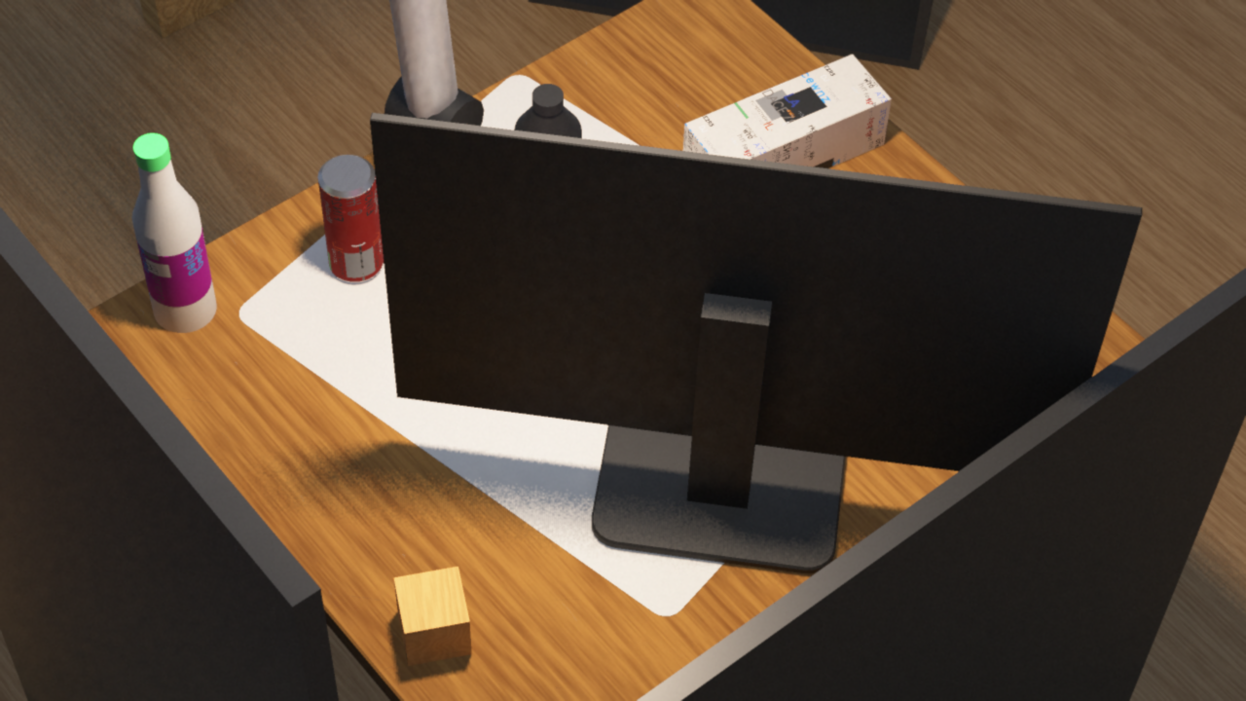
- Which one is less deep in the scene, point [1102, 303] or the can seen at [350, 218]?
- Point [1102, 303].
- What is the distance between the camera and the cube seen at [433, 615]?
- 1.95 meters.
- So how far away from us is the bottle seen at [170, 242] in this picture?
- 2.09 meters.
- What depth does the camera see the monitor seen at [733, 319] at?
- 1.86 meters.
- From the camera, how far is point [668, 526]?
- 2.06 meters.
- Estimate depth: point [188, 332].
- 2.20 meters.
- Give me the depth of point [366, 192].
- 2.14 meters.
- Point [969, 303] is less than 4 meters from camera, true? True or false?
- True.
